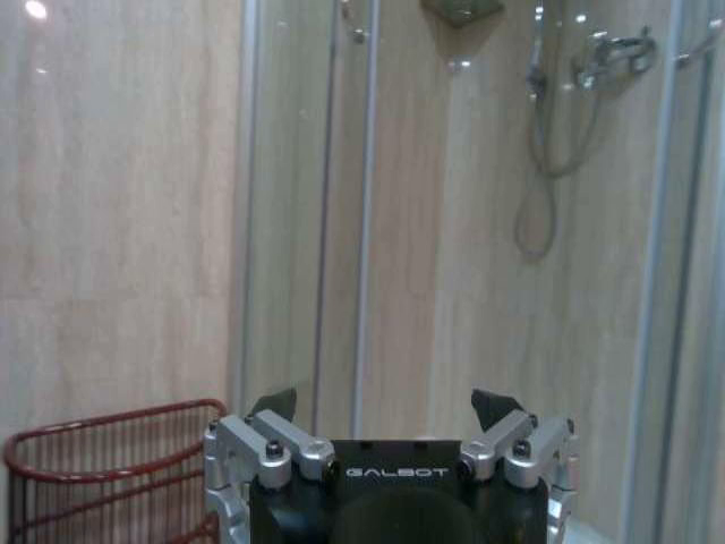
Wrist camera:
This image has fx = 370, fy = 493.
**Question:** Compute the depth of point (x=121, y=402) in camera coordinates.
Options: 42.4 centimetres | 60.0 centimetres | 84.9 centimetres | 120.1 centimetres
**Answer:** 84.9 centimetres

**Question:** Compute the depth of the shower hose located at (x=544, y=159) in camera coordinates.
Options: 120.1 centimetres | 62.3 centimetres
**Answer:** 120.1 centimetres

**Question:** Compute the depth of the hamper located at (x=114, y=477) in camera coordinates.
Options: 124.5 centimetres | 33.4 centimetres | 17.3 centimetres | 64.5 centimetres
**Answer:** 64.5 centimetres

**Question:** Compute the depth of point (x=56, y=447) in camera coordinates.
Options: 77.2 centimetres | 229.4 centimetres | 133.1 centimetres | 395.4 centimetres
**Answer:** 77.2 centimetres

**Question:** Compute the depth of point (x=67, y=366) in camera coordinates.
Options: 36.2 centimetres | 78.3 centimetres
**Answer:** 78.3 centimetres

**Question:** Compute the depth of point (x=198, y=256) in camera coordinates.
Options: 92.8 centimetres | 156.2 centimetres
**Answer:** 92.8 centimetres

